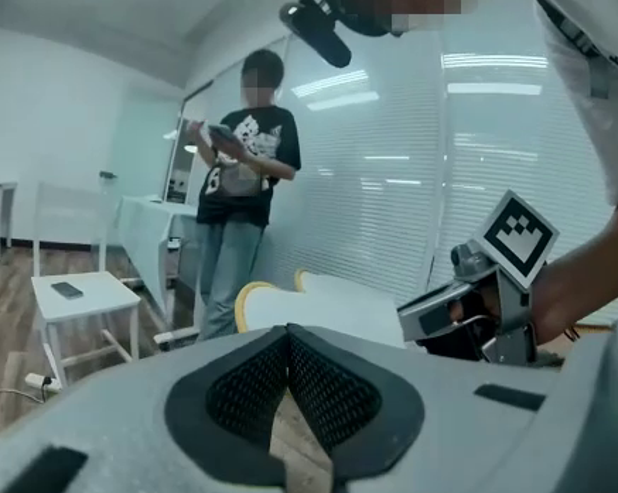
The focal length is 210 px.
Operator: Range to the spot at (109,235)? No need to be exact. Tell me briefly.
Robot: Estimated at 2.0 meters.
Operator: i need the depth for the spot at (156,171)
No need to be exact. Tell me briefly.
Robot: I'd say 2.3 meters.
Operator: How much more distant from the viewpoint is the spot at (149,101) than the small white table at pixel (82,288)? No need to be exact. Tell me briefly.
Robot: I'd say 1.3 meters.
Operator: what is distance of the spot at (137,41) to the camera
No need to be exact. Tell me briefly.
Robot: The depth is 1.5 meters.
Operator: Tell me the distance between the small white table at pixel (82,288) and the spot at (201,198). No need to be exact. Tell me briefly.
Robot: Roughly 0.7 meters.
Operator: What distance separates the spot at (137,41) from the spot at (109,235)? No need to be exact. Tell me briefly.
Robot: They're about 2.6 meters apart.
